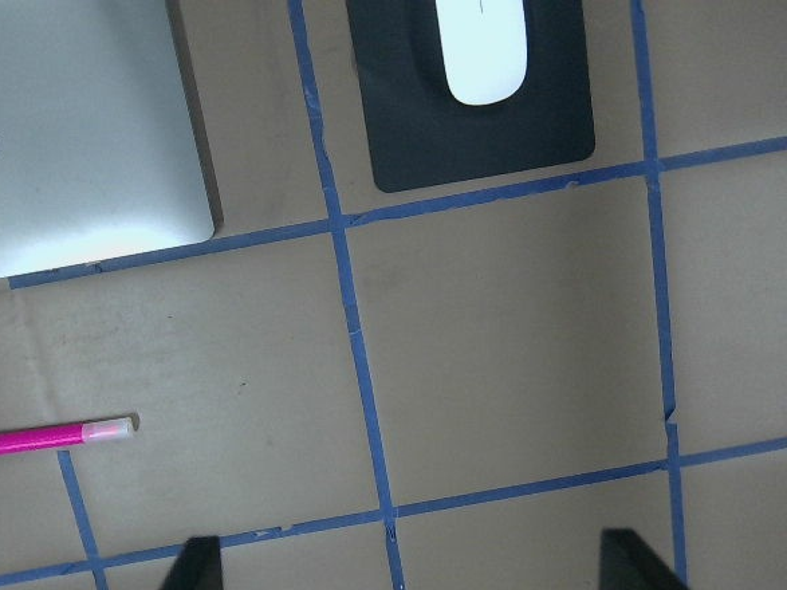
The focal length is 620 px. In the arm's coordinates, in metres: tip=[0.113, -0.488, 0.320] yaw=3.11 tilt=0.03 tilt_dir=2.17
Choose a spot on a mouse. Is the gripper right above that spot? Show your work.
Mouse: pixel (481, 32)
Where the gripper would land: (369, 339)
Gap right in the picture ≈ 0.081 m
Gap up in the picture ≈ 0.219 m
Picture right, in the arm's axes = (cos(yaw), sin(yaw)) = (cos(3.11), sin(3.11)) = (-1.000, 0.032)
Picture up, in the arm's axes = (-sin(yaw), cos(yaw)) = (-0.032, -1.000)
Move = gap right × picture right + gap up × picture up = 0.081 × (-1.000, 0.032) + 0.219 × (-0.032, -1.000) = (-0.088, -0.216) m
Target = tip + move = (0.113, -0.488) + (-0.088, -0.216) = (0.025, -0.704) m
Length of the move = √((-0.088)² + (-0.216)²) = 0.233 m
Lined up (within 0.02 m)? 0.233 ≥ 0.02, so no
